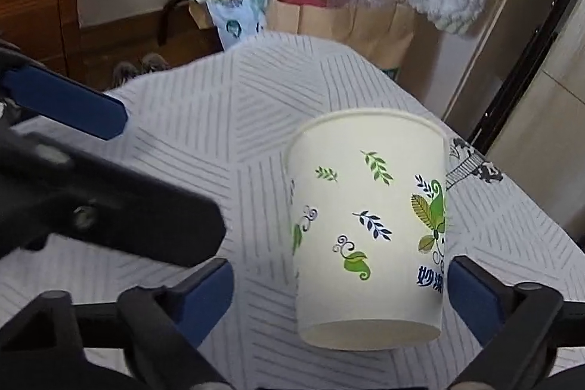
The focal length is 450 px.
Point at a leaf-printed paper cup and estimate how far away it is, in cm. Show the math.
Location: (365, 173)
Edge pixels: (366, 109), (366, 349)
Size in the image = 349 - 109 = 240 px
Real size ≈ 8.4 cm
Depth = focal length × real size / size in the image = 450 × 8.4 / 240 = 15.8 cm
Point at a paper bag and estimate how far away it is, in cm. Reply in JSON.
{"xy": [379, 33], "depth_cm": 88.9}
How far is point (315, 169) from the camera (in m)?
0.162
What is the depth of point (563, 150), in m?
0.805
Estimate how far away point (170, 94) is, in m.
0.236
